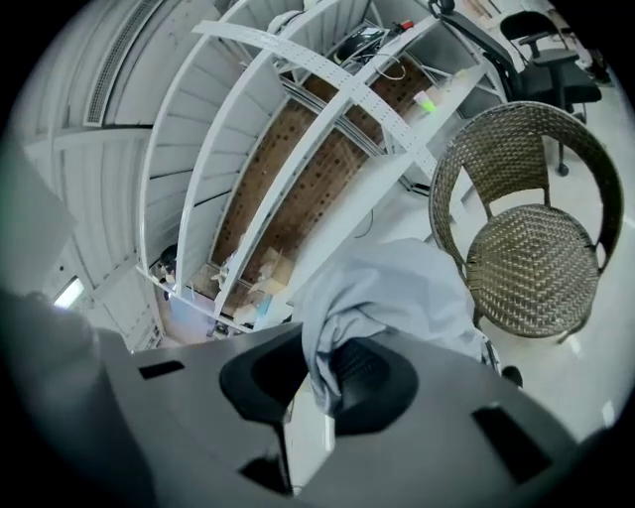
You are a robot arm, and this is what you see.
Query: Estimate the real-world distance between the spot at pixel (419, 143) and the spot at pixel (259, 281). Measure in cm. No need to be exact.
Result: About 134 cm.
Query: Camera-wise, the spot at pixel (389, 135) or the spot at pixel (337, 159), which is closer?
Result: Going with the spot at pixel (389, 135).
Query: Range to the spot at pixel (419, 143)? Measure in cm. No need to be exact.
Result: Estimated at 56 cm.
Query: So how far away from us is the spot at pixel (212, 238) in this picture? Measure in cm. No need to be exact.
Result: That's 138 cm.
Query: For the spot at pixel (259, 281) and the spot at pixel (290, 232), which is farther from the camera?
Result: The spot at pixel (290, 232) is further away.
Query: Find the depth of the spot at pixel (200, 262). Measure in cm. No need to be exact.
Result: Close to 132 cm.
